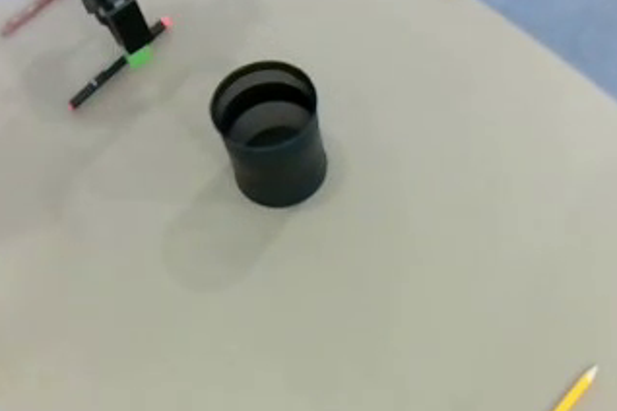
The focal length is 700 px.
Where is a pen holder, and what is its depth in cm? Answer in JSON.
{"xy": [266, 101], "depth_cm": 55.7}
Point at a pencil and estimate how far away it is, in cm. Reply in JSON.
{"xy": [577, 392], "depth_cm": 51.3}
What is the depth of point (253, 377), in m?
0.555
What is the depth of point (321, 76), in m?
0.634
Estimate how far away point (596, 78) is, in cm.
169.6
